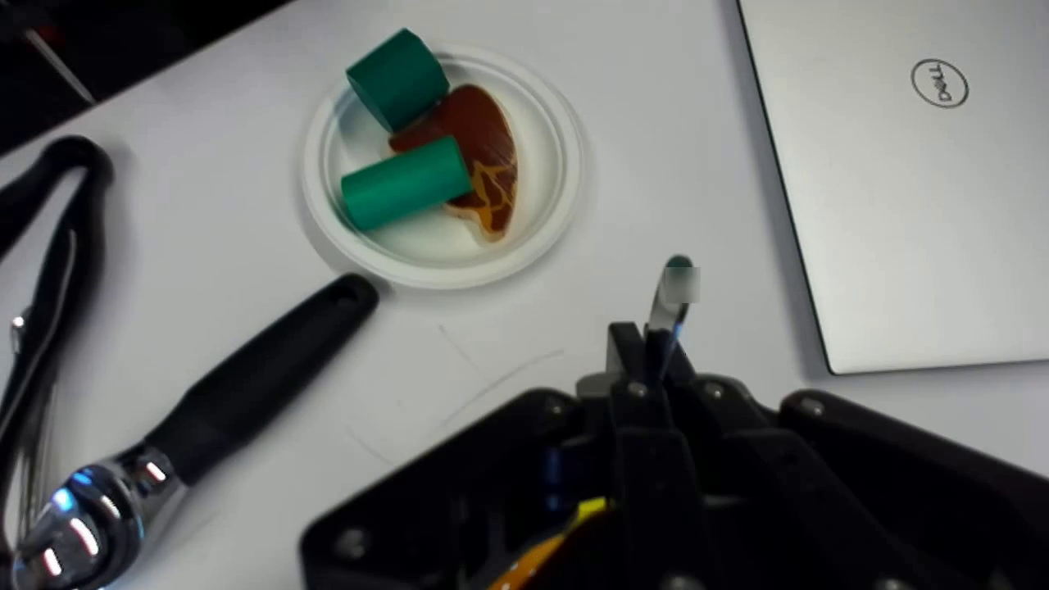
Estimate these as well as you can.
Hey, how wide's the black tool handle located at (242, 394)? Roughly is fine.
Roughly 3 centimeters
I'd like the distance from the camera to the black tool handle located at (242, 394). Roughly is fine.
Roughly 27 centimeters
